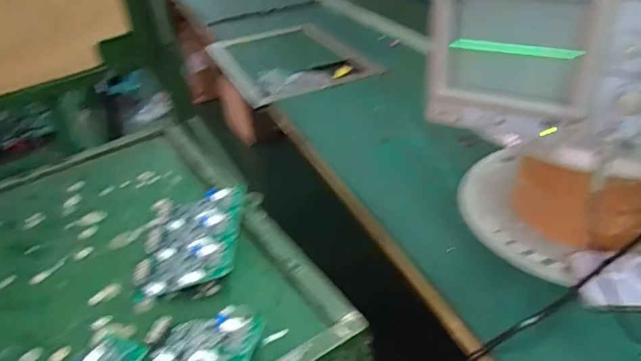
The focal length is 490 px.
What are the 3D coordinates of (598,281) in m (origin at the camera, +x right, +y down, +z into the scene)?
(0.289, 0.105, 0.511)

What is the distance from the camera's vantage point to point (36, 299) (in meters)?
0.519

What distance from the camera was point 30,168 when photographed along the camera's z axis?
76.2cm

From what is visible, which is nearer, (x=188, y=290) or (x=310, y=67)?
(x=188, y=290)

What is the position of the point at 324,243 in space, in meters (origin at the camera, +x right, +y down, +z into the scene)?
(0.009, 0.136, 1.062)

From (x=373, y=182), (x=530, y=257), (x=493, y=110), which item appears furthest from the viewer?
(x=373, y=182)

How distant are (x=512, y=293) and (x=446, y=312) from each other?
71 mm

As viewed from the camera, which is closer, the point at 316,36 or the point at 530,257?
the point at 530,257

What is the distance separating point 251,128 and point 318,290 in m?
1.762

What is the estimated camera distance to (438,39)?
44.9 centimetres

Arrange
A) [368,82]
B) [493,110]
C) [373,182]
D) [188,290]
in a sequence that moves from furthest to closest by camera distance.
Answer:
[368,82] → [373,182] → [188,290] → [493,110]

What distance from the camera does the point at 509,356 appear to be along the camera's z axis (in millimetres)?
458

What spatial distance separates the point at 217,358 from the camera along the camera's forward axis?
1.321 ft

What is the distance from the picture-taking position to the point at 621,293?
49.8 centimetres

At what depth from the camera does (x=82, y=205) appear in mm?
649

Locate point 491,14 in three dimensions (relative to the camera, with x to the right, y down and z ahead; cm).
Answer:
(14.5, -14.0, 41.6)

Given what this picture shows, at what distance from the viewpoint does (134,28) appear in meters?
0.707

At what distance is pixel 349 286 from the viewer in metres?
0.959

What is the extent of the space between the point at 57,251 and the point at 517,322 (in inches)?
20.26

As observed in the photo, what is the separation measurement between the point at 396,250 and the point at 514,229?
14.5 cm

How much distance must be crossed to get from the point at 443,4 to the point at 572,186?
0.964ft

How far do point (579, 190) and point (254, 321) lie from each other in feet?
1.341

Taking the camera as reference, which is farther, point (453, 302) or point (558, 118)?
point (453, 302)
